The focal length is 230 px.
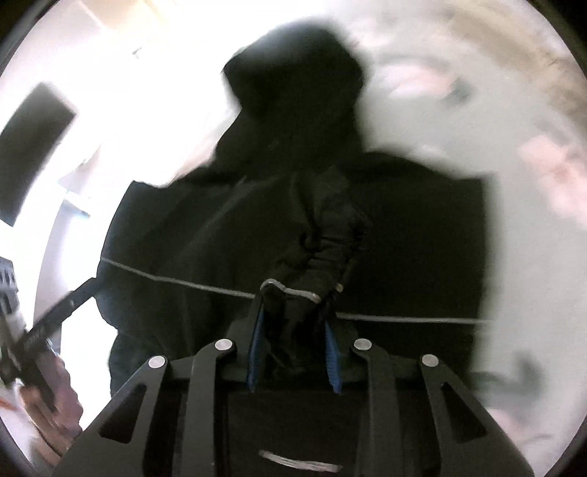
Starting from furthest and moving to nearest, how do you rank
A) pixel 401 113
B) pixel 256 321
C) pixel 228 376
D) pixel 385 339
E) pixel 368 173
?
pixel 401 113
pixel 368 173
pixel 385 339
pixel 256 321
pixel 228 376

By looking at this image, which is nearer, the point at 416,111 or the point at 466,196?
the point at 466,196

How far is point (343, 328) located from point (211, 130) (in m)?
0.486

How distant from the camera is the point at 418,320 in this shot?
14.6cm

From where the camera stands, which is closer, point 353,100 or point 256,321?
point 256,321

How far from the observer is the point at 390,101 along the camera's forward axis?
0.996 feet

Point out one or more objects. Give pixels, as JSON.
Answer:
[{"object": "sleeve cuff", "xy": [297, 294]}]

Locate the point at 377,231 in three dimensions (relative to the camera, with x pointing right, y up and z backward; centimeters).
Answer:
(7.7, 1.2, -19.6)

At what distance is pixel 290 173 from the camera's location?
25.7 centimetres

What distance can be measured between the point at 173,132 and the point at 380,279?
62.2 cm

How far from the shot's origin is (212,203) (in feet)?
0.870

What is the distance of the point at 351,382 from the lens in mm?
61

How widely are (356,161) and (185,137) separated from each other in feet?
1.421

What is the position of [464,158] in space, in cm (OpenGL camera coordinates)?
(23.1, 11.6, -22.4)

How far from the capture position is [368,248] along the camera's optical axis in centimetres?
19.2

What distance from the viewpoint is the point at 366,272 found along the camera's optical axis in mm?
182

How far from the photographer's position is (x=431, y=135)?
253mm

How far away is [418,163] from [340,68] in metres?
0.185
